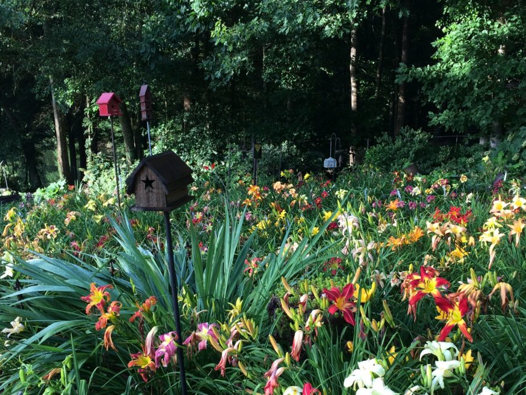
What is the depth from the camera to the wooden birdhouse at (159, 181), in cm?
218.2
